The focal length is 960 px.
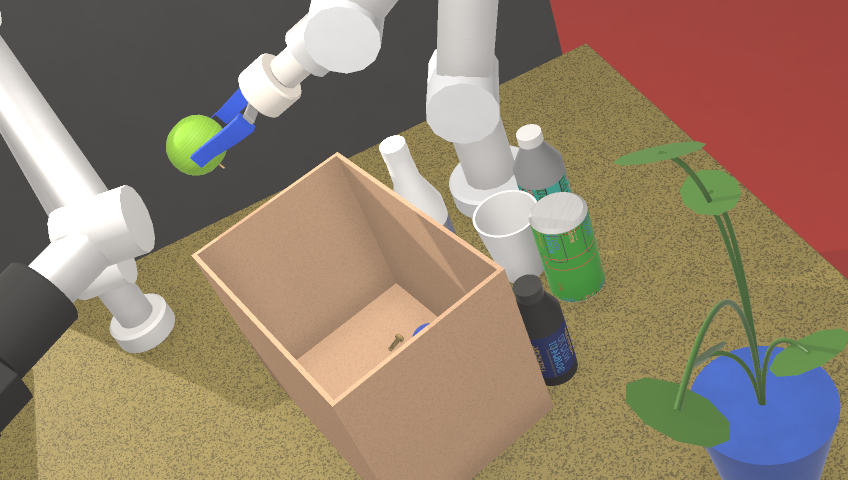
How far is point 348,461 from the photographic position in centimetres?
103.7

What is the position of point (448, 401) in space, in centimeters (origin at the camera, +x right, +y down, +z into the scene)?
(2.3, 15.4, 91.2)

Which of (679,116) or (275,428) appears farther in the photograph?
(679,116)

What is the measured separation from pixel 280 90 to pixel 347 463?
0.45m

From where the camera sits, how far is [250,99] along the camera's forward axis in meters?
1.18

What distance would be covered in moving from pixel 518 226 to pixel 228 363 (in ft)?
1.33

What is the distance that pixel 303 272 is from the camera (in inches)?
44.40

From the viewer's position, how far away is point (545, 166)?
111.7 centimetres

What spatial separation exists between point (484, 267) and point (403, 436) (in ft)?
0.58

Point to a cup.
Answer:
(504, 221)

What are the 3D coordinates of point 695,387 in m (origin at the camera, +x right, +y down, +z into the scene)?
(0.243, 0.132, 0.855)

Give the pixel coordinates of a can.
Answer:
(567, 246)

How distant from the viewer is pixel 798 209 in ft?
6.74

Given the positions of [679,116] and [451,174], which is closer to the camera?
[451,174]

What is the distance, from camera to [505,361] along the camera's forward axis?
93.7 centimetres

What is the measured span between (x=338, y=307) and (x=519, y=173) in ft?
0.91

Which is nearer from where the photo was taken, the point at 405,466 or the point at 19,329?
the point at 19,329

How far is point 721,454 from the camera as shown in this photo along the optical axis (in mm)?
805

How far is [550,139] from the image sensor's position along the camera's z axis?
1341mm
